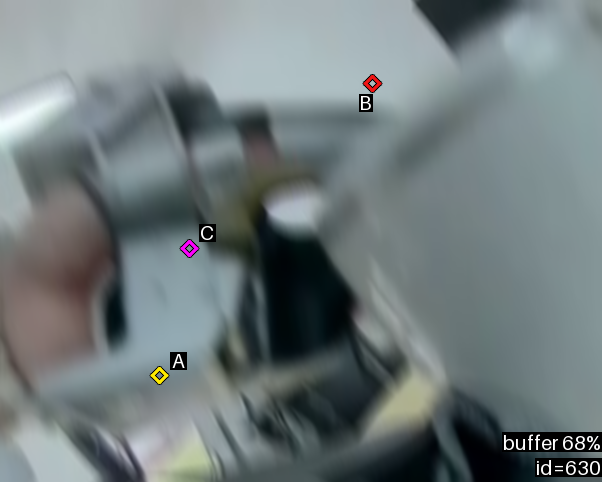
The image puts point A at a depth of 0.116 m.
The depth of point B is 1.170 m.
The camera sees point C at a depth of 0.132 m.
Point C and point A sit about 0.047 m from each other.
